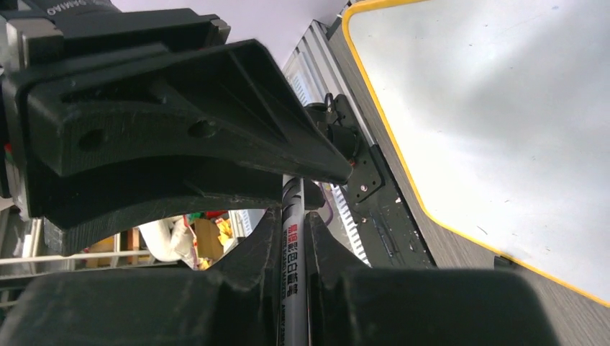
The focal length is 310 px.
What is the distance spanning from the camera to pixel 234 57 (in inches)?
5.26

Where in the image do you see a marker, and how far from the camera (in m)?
[293,266], 0.108 m

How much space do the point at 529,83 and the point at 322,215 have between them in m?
0.462

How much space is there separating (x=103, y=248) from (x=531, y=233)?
12.682 feet

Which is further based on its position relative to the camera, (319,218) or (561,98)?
(561,98)

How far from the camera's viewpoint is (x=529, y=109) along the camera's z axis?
180mm

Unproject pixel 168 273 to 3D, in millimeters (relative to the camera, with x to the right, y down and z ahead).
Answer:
(-15, 11, 34)

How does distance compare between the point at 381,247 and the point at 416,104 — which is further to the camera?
the point at 381,247

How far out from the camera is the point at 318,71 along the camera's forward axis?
25.50 inches

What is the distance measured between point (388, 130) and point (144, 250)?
371.9cm

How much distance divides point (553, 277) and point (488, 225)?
6.9 cm

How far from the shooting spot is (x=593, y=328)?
0.919 ft

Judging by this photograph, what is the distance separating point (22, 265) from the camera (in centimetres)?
297.2

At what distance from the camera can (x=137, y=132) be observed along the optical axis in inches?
3.62

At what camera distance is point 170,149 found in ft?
0.347

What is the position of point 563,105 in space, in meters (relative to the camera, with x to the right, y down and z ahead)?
(0.139, -0.038, 0.163)

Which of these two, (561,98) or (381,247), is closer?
(561,98)

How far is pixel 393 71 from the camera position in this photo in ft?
0.800
